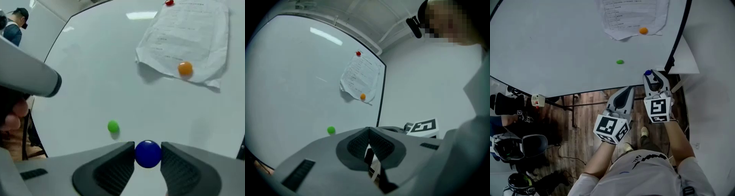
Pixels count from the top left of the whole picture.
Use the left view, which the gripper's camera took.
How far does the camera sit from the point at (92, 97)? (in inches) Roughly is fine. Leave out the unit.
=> 12
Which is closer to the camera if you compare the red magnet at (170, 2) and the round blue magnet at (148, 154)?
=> round blue magnet
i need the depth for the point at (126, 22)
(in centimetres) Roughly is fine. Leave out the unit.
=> 32
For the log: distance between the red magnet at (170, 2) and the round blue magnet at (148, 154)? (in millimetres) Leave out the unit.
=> 412
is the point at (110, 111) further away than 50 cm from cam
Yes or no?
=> No
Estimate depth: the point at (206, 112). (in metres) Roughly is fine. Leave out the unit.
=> 0.15
